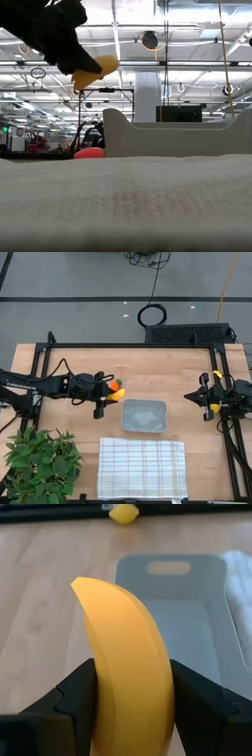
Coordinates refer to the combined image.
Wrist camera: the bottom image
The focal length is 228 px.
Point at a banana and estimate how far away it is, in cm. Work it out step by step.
Pixel: (126, 661)
Edge pixels: (96, 669), (169, 659)
Size in the image = √((169 − 96)² + (669 − 659)²) = 74 px
Real size ≈ 2.9 cm
Distance from the camera = focal length × real size / size in the image = 228 × 2.9 / 74 = 8.9 cm
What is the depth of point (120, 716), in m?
0.082
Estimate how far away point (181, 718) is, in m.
0.088
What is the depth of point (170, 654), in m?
0.299
